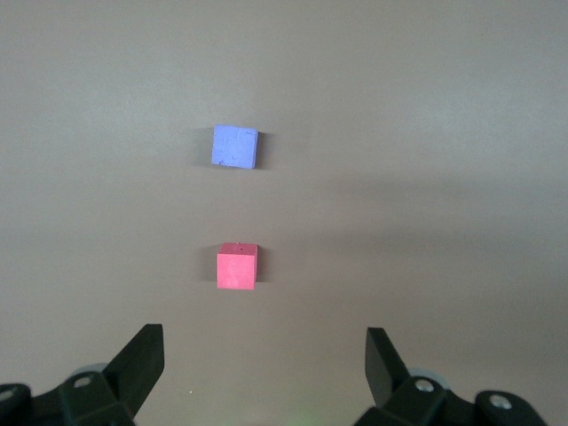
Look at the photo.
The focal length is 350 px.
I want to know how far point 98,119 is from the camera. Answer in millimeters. 554 millimeters
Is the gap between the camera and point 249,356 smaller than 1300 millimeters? yes
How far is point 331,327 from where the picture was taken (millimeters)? 638 millimeters
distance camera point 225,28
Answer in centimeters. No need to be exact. 53 centimeters
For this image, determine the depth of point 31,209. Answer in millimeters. 582 millimeters
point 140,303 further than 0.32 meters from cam yes
